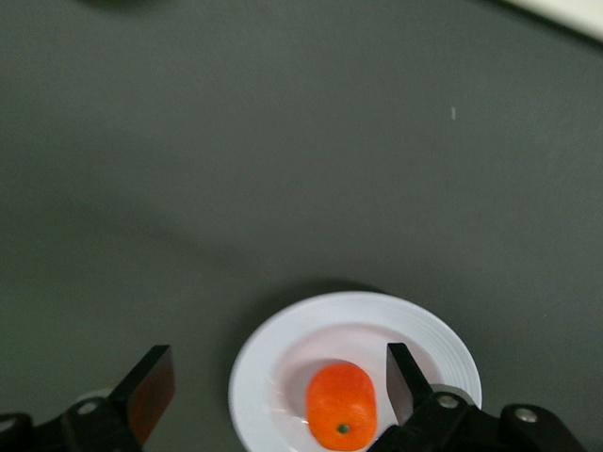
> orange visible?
yes
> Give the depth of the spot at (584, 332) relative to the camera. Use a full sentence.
From the viewpoint of this photo, the spot at (584, 332) is 31.8 centimetres away.
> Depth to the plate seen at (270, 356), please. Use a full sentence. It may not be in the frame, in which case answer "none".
The depth of the plate seen at (270, 356) is 31.0 centimetres.
